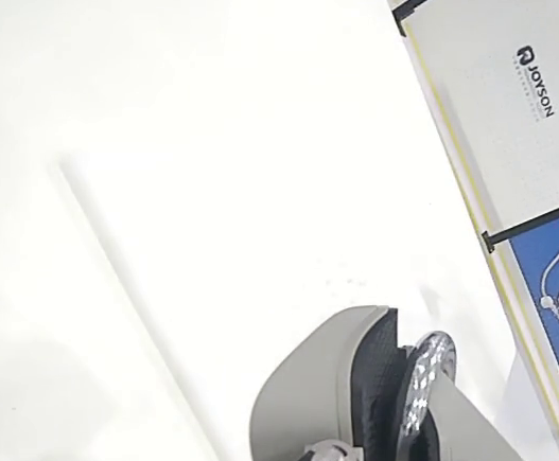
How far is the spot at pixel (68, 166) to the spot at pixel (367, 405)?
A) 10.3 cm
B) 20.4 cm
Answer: B
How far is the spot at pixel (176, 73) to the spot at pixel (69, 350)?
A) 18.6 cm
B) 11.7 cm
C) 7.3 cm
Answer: A
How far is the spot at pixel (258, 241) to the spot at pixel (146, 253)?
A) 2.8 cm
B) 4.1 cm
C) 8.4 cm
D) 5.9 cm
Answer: C
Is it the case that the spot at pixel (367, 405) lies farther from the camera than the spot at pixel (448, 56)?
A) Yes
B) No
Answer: B
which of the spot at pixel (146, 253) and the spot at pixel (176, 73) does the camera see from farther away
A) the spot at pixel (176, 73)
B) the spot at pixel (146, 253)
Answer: A
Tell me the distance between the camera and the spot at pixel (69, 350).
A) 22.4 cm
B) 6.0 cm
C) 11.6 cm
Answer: A
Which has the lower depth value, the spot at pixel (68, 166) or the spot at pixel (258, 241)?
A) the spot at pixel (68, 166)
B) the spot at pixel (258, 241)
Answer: A
